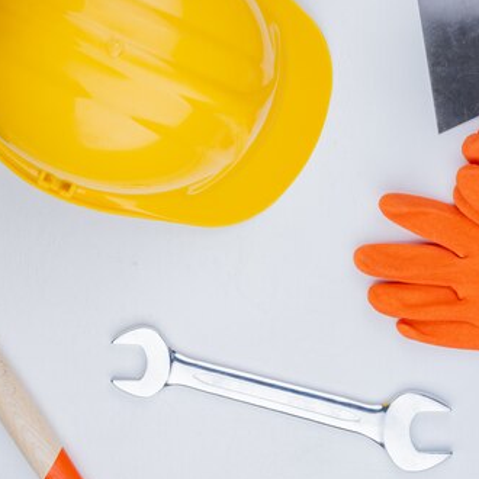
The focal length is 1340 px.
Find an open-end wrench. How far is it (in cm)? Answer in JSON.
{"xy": [286, 399], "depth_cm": 102.2}
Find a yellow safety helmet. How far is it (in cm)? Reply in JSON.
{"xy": [134, 61], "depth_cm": 86.0}
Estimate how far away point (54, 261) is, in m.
1.02
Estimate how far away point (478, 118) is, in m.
1.02
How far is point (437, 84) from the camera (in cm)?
101.7
